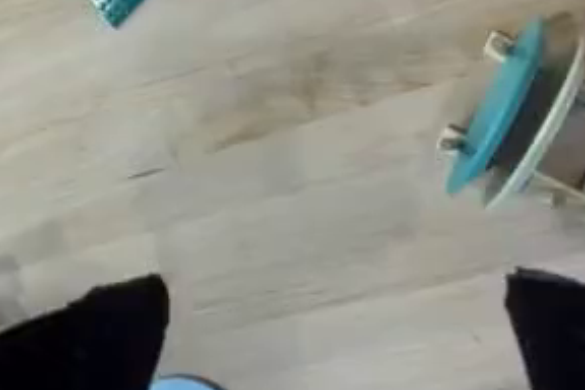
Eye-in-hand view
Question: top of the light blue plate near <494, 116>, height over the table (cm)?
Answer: Approx. 11.8 centimetres

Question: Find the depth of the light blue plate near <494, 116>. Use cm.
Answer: Approx. 39.7 centimetres

